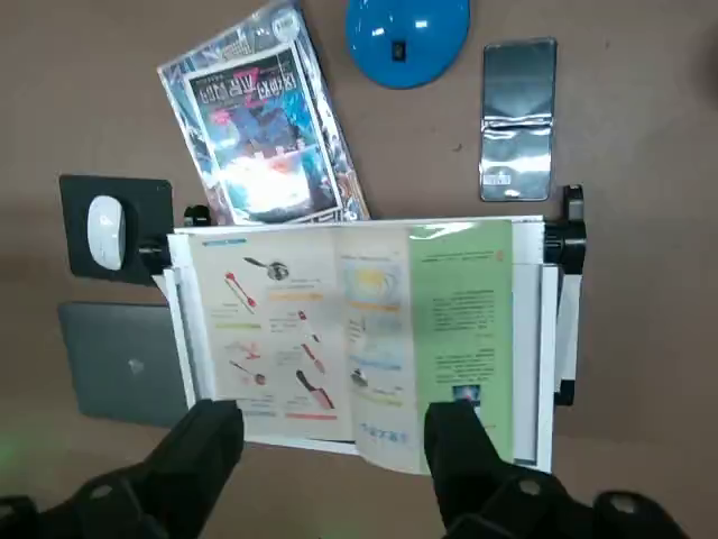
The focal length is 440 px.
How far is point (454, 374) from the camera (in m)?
0.398
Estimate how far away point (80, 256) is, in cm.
69.8
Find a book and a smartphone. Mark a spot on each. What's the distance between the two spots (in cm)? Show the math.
Book: at (342, 328), depth ≈ 44.9 cm
Smartphone: at (519, 67), depth ≈ 46.1 cm
Gap in the image plane ≈ 33.5 cm
Depth gap = 46.1 - 44.9 = 1.2 cm
Straight-line distance = sqrt(gap in the image plane^2 + depth gap^2) = sqrt(33.5^2 + 1.2^2) = 33.5 cm
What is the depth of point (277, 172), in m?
0.547
